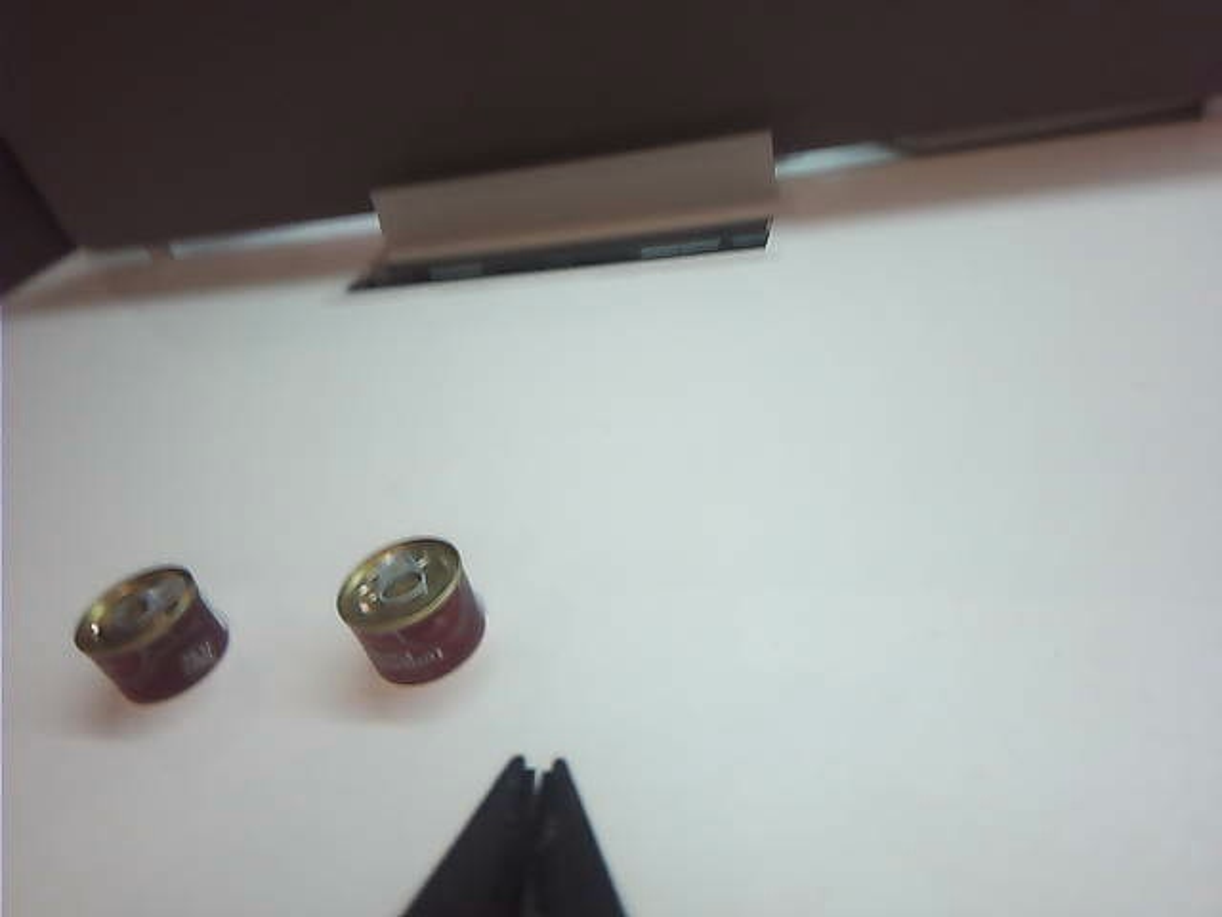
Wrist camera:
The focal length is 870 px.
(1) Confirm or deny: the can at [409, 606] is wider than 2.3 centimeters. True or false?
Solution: true
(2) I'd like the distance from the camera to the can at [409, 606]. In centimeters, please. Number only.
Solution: 36
